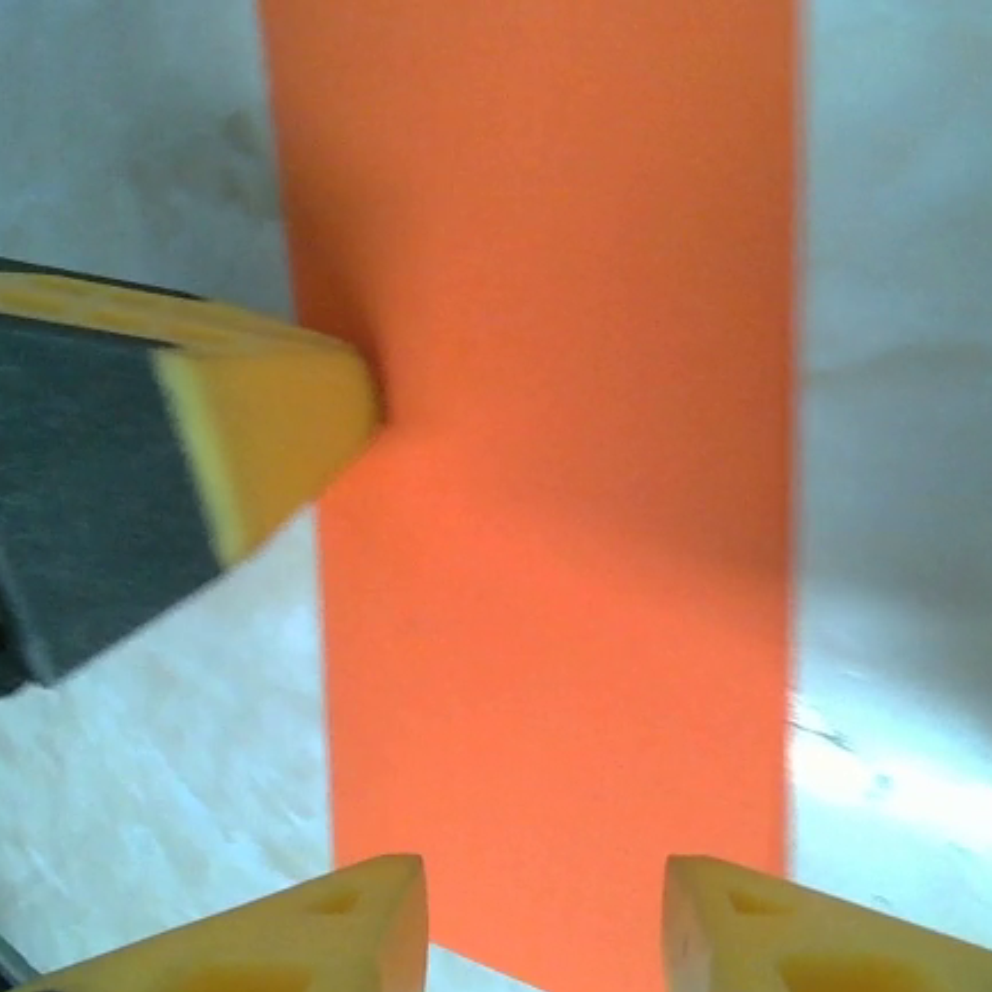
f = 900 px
The axial distance from the jaws to the partly orange-red paper sheet located at (544, 189) is 2.8 inches.
To aim directly at the partly orange-red paper sheet located at (544, 189), the end effector must shift, in its own camera frame, up.
